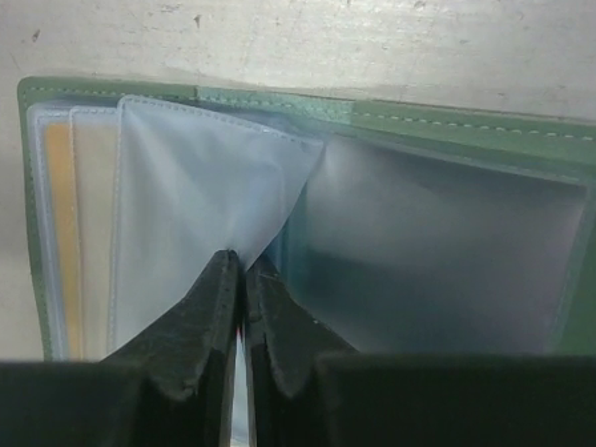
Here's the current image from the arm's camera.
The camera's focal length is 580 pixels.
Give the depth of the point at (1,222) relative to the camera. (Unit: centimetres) about 19 cm
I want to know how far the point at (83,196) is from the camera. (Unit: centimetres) about 17 cm
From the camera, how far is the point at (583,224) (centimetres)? about 12 cm
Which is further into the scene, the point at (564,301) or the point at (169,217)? the point at (169,217)
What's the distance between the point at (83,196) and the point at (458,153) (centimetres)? about 11 cm
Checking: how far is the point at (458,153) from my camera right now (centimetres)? about 13 cm
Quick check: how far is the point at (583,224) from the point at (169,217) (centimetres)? about 10 cm
